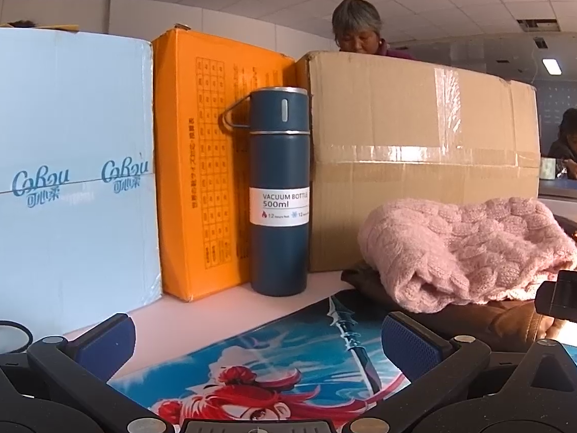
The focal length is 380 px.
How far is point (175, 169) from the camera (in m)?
0.37
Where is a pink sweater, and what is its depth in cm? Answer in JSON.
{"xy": [467, 254], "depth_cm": 31.3}
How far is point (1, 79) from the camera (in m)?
0.24
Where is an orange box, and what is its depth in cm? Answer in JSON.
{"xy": [202, 189], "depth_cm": 39.2}
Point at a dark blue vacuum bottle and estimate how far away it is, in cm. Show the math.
Position in the image: (278, 198)
Opposite edges: (265, 88), (269, 295)
Size in the image = √((269 - 265)² + (295 - 88)²) = 207 px
Physical size ≈ 22.1 cm
Depth = focal length × physical size / size in the image = 380 × 22.1 / 207 = 40.6 cm
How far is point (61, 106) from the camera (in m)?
0.29
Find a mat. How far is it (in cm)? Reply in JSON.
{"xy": [258, 362], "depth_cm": 27.8}
